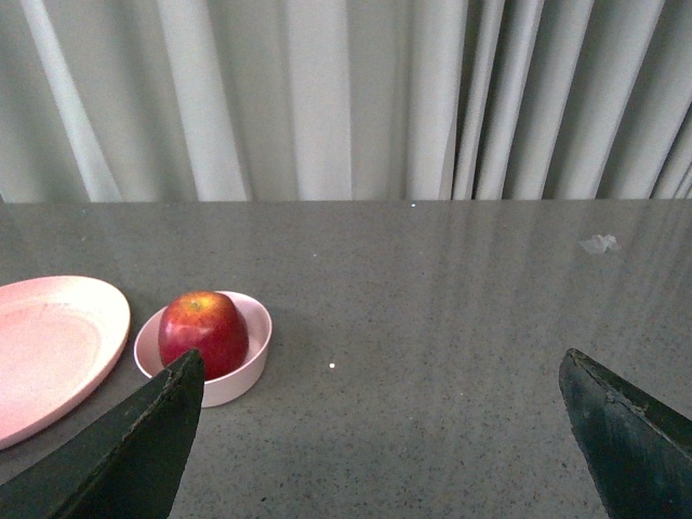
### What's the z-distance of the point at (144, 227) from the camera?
The depth is 26.1 inches.

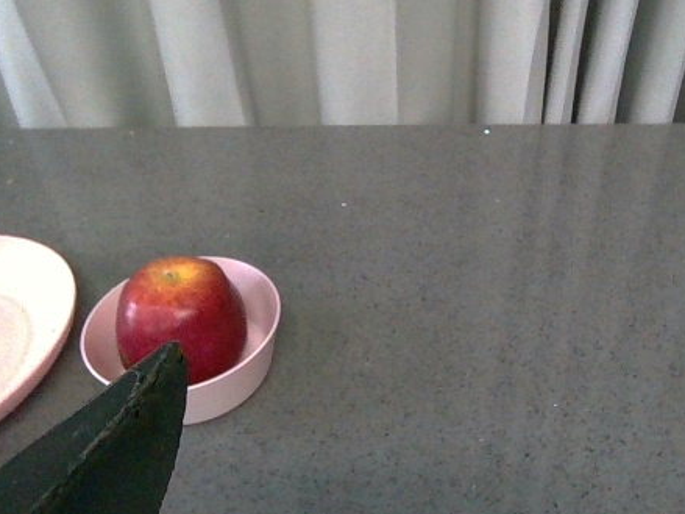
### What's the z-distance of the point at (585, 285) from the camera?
The depth is 18.5 inches.

